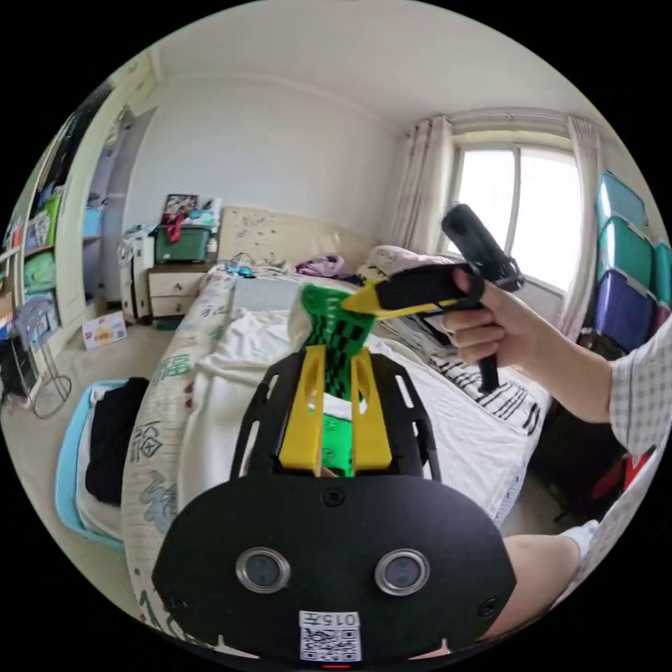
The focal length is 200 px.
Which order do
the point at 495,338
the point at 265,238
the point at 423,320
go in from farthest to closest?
the point at 265,238 → the point at 423,320 → the point at 495,338

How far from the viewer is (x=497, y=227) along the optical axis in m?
1.47

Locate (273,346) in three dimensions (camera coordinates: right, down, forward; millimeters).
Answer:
(-164, 10, 474)

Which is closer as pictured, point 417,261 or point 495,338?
point 495,338

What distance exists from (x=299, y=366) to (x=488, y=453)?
0.38 meters

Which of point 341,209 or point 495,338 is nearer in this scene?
point 495,338

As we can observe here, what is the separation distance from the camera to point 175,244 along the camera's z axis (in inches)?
49.29

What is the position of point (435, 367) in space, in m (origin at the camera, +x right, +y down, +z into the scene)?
(0.305, 0.077, 0.576)

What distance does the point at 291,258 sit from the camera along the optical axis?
208.8 centimetres

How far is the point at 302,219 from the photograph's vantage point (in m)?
2.01

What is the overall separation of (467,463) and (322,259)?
88.19 inches

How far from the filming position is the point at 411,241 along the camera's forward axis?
2067mm

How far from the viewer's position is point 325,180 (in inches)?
75.67

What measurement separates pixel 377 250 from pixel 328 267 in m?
0.56

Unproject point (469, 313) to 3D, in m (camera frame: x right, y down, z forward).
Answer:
(0.107, -0.024, 0.140)

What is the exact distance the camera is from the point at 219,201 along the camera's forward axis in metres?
1.49

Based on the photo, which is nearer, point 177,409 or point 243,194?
point 177,409

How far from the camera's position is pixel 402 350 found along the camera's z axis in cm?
61.0

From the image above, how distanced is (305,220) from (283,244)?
0.41 meters

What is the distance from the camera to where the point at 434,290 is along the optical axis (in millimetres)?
111

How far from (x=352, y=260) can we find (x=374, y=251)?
698 millimetres

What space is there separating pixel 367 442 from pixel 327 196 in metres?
2.71

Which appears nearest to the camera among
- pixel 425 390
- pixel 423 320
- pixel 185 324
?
pixel 425 390
